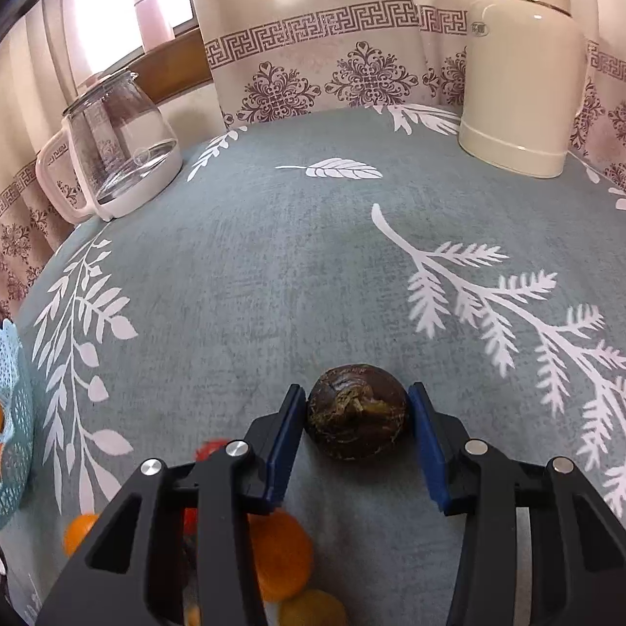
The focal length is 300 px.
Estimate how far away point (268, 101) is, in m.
0.38
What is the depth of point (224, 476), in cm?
6.3
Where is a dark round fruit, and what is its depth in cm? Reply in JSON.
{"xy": [357, 405], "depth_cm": 10.0}
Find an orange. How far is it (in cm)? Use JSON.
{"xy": [282, 546], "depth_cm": 7.2}
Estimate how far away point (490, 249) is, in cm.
17.4
